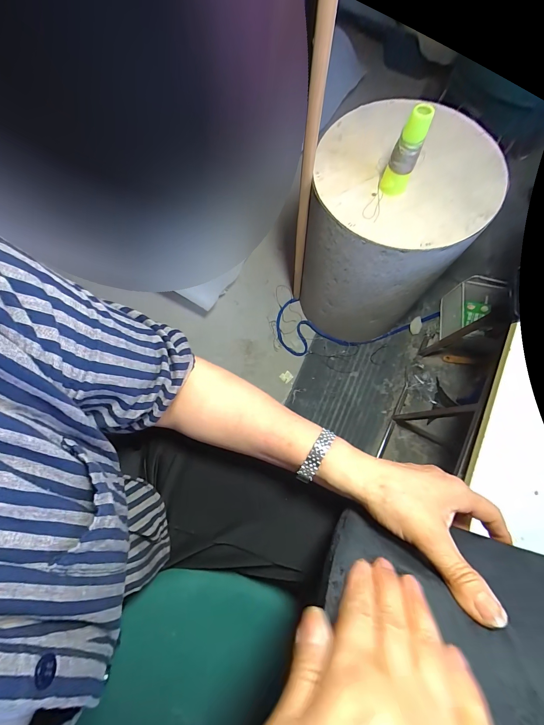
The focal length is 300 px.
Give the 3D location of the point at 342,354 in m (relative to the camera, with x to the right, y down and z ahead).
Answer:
(0.190, -0.021, 0.801)

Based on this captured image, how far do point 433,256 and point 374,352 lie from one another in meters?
0.384

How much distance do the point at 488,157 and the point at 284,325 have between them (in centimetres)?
53.8

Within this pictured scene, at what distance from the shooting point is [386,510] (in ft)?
0.695

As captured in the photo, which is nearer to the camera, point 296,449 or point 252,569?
point 296,449

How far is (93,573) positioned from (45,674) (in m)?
0.049

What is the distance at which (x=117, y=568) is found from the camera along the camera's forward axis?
0.649 feet

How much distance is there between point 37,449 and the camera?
14.5 cm

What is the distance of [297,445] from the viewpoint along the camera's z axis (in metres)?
0.247

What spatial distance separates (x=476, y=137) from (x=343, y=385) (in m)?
0.532

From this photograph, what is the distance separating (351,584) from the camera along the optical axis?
0.580 ft

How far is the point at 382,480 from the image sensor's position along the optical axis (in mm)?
221

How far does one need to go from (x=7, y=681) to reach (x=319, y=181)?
55.5 cm

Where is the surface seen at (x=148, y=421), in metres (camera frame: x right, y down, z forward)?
(-0.109, 0.052, 0.259)

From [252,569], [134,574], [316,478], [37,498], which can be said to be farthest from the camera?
[252,569]

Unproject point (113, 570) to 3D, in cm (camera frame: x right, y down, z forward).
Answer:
(-10.4, 13.6, 19.3)

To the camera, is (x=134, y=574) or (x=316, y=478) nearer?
(x=316, y=478)

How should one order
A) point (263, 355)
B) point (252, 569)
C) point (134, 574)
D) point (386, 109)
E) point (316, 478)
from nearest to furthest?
point (316, 478), point (134, 574), point (252, 569), point (386, 109), point (263, 355)

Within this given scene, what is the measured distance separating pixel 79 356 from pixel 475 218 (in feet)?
1.620

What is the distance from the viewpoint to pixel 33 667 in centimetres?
12.4

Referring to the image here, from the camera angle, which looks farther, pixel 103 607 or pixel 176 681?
pixel 176 681

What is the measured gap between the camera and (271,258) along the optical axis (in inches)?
33.95

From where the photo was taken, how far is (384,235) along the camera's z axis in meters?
0.427
